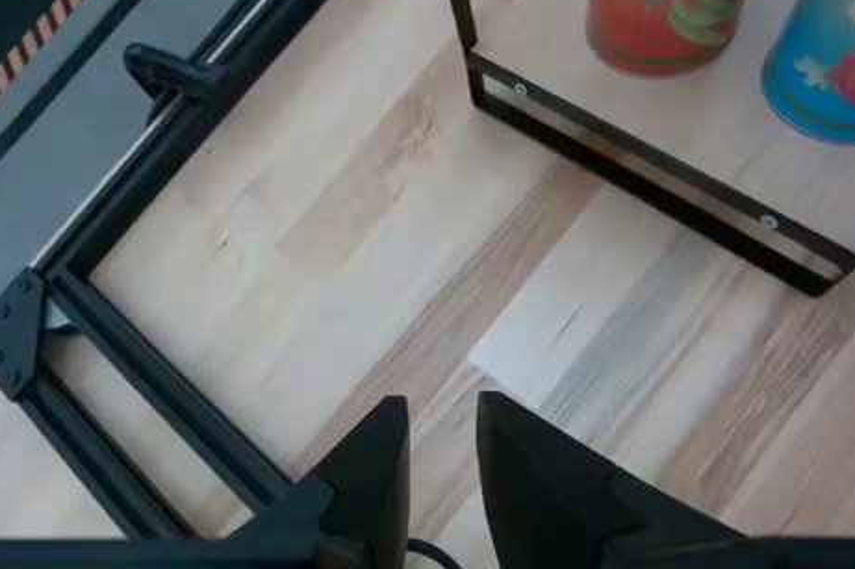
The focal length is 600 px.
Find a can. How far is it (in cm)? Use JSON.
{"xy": [661, 25], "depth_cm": 24.5}
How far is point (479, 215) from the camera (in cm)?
32.6
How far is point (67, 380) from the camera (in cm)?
36.0
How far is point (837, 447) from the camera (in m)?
0.255
